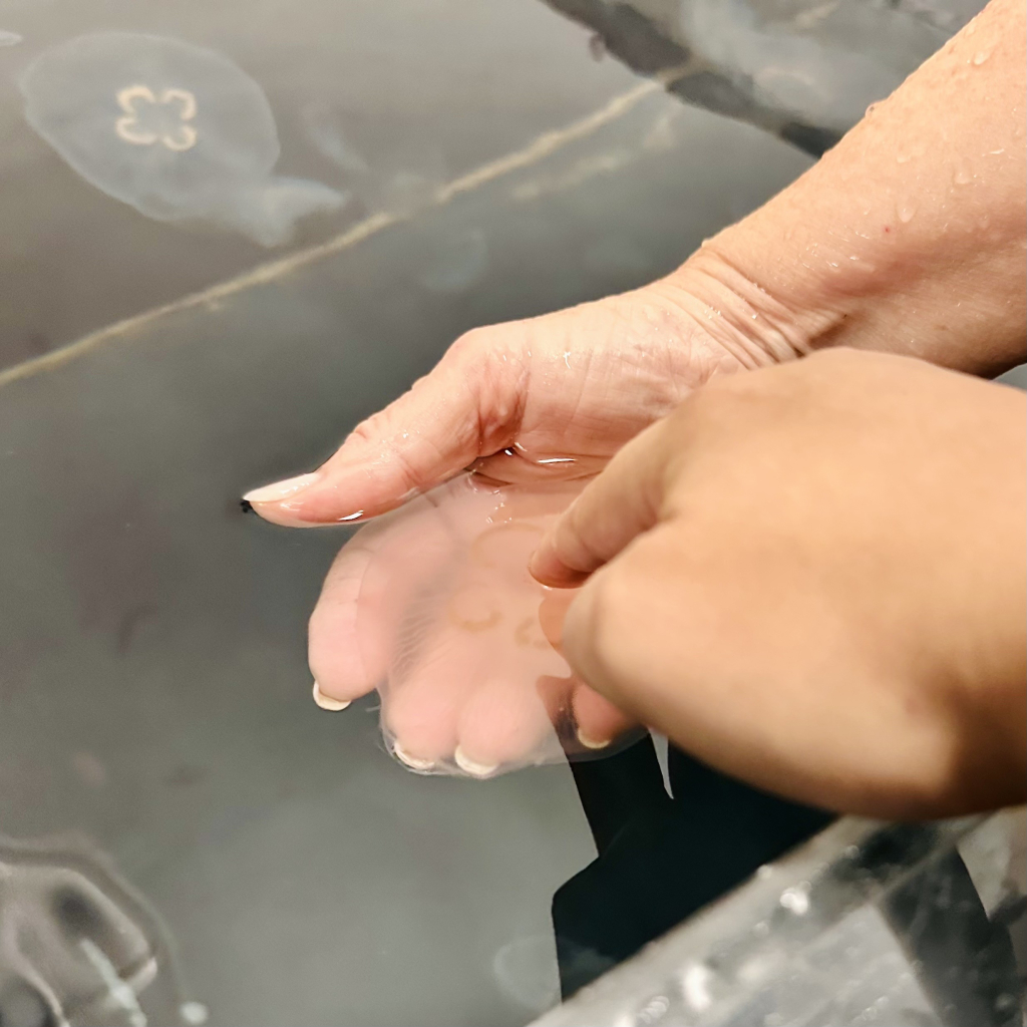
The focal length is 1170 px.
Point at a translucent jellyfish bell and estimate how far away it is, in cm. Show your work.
Location: (168, 133)
Edge pixels: (33, 62), (335, 208)
Size in the image = √((335 - 33)² + (208 - 62)²) = 335 px
Physical size ≈ 12.0 cm
Depth = focal length · physical size / size in the image = 1170 · 12.0 / 335 = 41.9 cm
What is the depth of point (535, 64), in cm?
45.0
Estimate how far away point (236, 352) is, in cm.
37.6
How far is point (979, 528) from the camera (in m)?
0.219
